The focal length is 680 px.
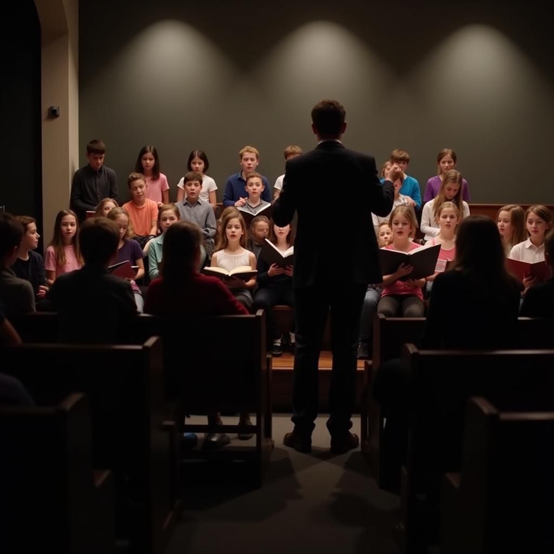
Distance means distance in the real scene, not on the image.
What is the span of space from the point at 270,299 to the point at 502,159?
14.6ft

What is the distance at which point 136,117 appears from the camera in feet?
25.6

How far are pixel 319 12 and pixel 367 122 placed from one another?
134 cm

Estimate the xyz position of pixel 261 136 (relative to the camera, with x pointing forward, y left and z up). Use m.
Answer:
(7.87, 0.18, 1.62)

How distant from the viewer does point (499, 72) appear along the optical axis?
785cm

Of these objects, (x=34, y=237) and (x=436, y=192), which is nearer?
(x=34, y=237)

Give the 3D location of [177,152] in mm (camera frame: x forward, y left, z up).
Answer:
(7852, 1140, 1426)

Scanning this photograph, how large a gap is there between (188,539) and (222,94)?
619 cm

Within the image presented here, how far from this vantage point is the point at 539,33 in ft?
25.5

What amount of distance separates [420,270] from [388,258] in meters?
0.25

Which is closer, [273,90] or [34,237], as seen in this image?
[34,237]

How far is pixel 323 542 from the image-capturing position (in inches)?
94.8

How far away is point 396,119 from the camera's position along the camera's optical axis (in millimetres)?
7859

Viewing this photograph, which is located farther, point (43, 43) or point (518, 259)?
point (43, 43)

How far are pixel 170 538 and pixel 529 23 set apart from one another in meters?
7.29

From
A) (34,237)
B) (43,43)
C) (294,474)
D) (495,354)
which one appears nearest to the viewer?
(495,354)

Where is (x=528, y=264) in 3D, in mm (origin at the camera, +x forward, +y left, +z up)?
(4121, -1518, 77)

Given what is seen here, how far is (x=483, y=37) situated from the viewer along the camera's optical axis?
7770 mm

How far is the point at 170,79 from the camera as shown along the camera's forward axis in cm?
779

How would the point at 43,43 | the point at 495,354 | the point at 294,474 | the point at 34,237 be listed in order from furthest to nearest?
the point at 43,43
the point at 34,237
the point at 294,474
the point at 495,354

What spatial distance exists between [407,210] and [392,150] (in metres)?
3.50

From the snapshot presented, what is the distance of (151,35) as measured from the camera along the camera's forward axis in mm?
7703

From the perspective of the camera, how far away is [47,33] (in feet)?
23.3
